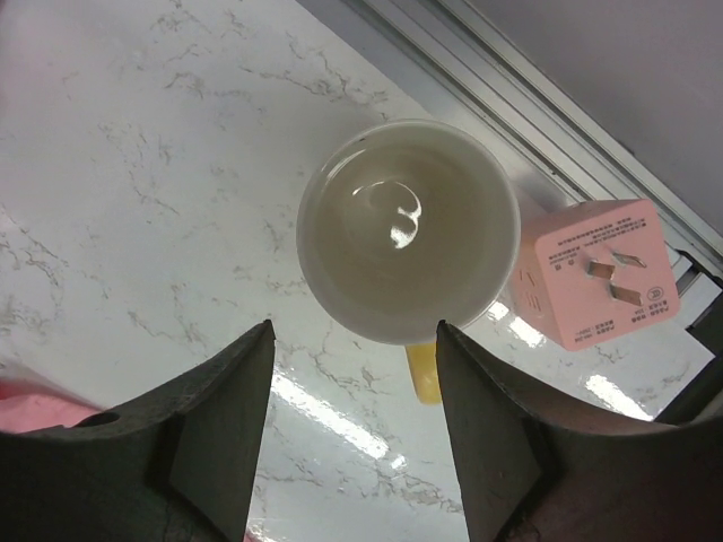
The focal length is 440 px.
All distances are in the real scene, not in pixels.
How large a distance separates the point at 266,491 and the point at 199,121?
23.4cm

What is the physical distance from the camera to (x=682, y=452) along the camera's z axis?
0.041 m

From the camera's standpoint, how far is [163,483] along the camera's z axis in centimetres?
6.6

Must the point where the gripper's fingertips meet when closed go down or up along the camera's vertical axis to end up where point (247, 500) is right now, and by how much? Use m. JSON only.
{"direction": "down", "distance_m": 0.040}

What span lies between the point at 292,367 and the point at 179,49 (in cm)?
19.1

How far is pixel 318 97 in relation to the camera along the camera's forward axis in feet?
0.799

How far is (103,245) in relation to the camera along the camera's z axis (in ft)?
0.835

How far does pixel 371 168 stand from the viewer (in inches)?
9.56

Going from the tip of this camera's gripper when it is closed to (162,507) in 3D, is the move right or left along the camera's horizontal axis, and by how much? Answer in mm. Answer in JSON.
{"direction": "left", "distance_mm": 28}

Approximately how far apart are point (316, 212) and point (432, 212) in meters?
0.100

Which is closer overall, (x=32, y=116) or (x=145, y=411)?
(x=145, y=411)

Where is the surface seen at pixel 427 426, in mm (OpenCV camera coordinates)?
(44, 99, 283)

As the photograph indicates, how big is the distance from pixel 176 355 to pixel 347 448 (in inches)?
4.83

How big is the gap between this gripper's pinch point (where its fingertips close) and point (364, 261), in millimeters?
100

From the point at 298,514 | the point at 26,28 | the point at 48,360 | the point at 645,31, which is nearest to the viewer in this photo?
the point at 645,31

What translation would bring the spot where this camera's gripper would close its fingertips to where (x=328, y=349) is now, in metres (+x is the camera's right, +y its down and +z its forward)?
(-0.017, 0.027, 0.122)

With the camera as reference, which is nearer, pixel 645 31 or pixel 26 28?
pixel 645 31

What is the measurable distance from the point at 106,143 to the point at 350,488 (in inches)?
10.14

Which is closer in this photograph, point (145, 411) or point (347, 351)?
point (145, 411)

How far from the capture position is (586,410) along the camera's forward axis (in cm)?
7.7

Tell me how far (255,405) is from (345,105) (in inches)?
7.07

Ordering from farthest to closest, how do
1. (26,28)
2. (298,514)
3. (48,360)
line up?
1. (298,514)
2. (48,360)
3. (26,28)

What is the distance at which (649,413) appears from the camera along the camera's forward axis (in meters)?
0.288

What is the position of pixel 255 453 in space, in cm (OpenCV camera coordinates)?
(-2.9, 5.1, 12.3)

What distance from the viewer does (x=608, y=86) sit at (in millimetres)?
248

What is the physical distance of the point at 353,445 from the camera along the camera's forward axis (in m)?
0.284

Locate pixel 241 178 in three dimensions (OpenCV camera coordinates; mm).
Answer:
(-67, -53, 250)
